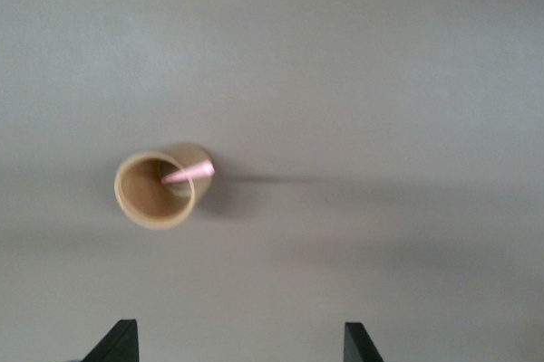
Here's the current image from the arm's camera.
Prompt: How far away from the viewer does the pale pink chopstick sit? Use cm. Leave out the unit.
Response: 42.0

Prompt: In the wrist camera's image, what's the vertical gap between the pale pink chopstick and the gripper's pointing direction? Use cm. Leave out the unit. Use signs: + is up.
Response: 6.9

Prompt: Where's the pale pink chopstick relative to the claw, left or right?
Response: left

